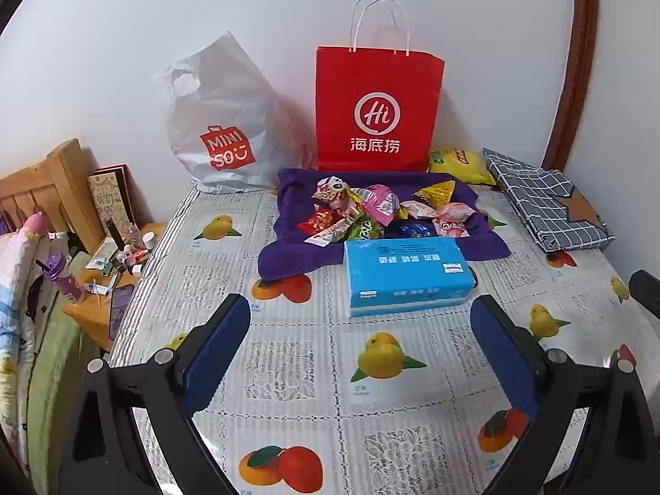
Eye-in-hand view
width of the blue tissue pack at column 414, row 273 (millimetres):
94
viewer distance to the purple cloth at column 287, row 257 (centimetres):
37.0
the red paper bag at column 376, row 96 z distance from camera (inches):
18.6
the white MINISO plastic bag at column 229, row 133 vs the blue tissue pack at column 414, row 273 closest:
blue tissue pack
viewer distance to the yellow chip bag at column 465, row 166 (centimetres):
61.0
